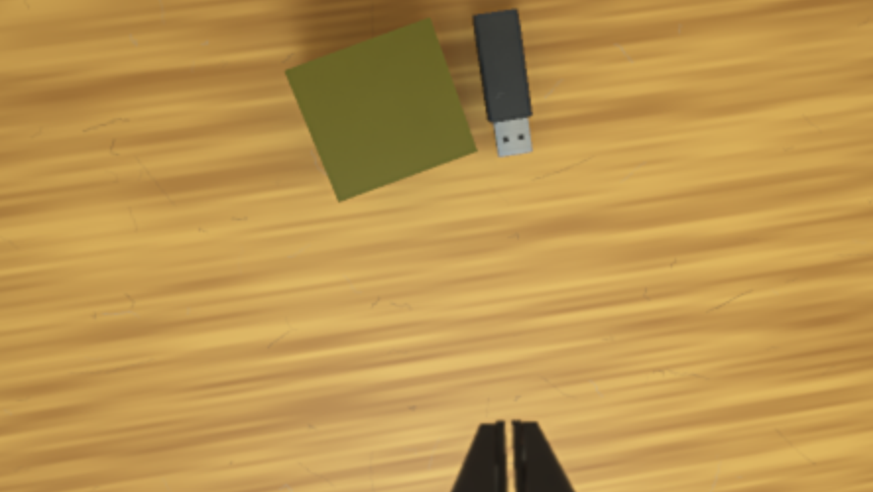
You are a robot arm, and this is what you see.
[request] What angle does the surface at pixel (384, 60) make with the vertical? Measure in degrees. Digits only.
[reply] 90
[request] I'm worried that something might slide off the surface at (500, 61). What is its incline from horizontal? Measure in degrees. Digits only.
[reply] 0
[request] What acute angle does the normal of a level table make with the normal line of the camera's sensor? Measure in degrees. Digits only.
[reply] 11
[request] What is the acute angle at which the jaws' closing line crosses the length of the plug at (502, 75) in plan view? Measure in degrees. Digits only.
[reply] 84
